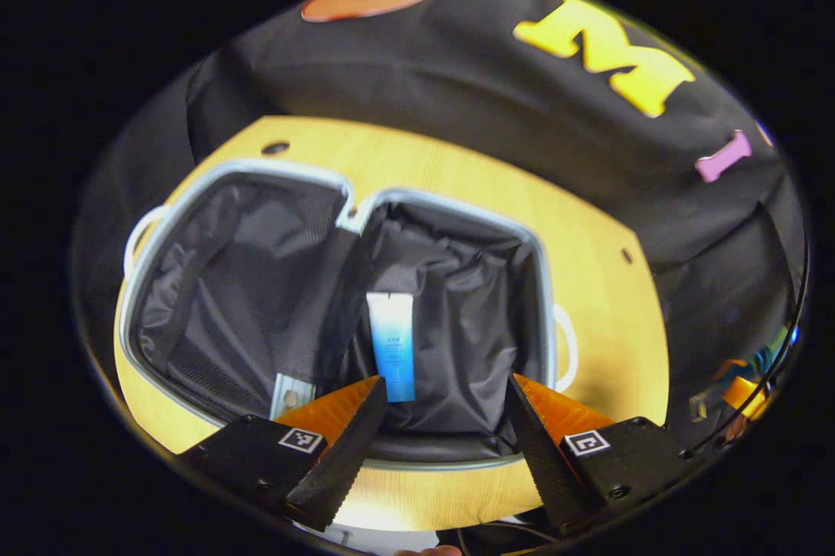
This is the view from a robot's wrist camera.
The tube at 392,344 is roughly 0.04 metres across.
